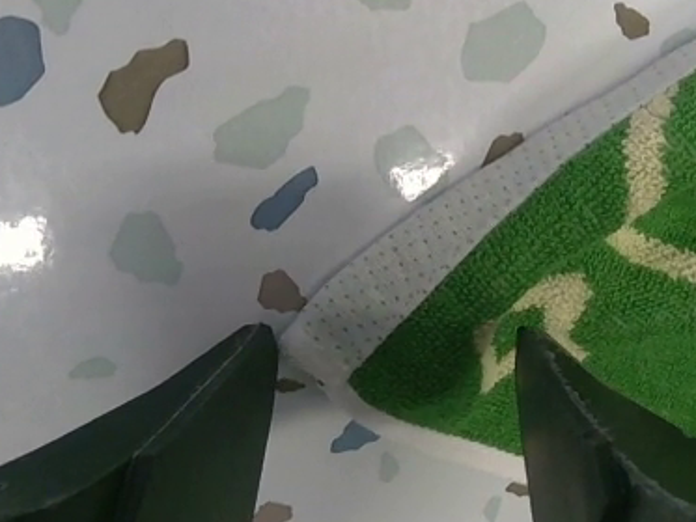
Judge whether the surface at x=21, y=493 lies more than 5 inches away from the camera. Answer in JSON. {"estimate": false}
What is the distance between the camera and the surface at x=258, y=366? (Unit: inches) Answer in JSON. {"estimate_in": 5.3}
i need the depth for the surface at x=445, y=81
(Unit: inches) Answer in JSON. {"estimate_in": 5.7}
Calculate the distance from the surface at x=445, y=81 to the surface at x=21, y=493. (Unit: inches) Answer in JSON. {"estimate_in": 4.1}
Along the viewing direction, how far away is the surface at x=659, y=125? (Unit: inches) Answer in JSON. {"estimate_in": 5.3}
